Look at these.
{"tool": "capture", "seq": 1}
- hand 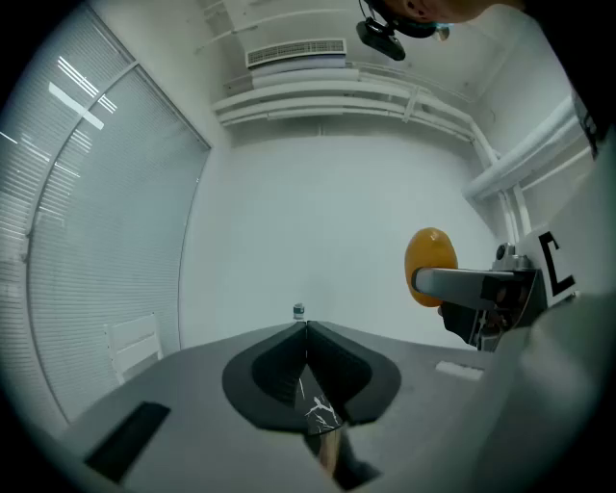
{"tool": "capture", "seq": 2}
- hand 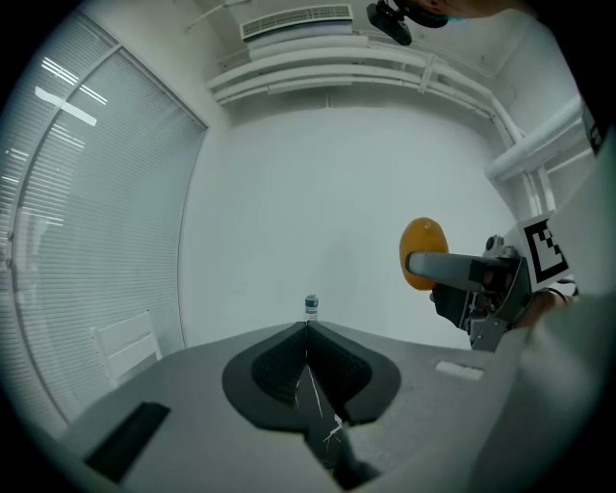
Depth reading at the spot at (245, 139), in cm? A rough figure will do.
125 cm, roughly.
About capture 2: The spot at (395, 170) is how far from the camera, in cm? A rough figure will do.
Estimated at 97 cm.
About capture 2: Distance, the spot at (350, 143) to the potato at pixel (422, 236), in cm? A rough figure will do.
Looks like 127 cm.
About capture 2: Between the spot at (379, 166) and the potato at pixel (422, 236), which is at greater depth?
Probably the spot at (379, 166).
